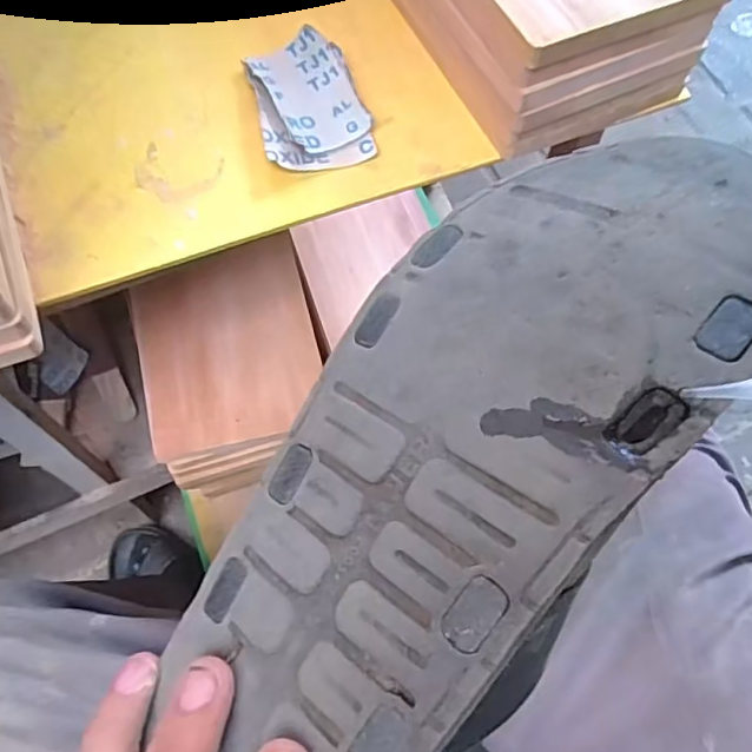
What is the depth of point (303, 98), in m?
0.455
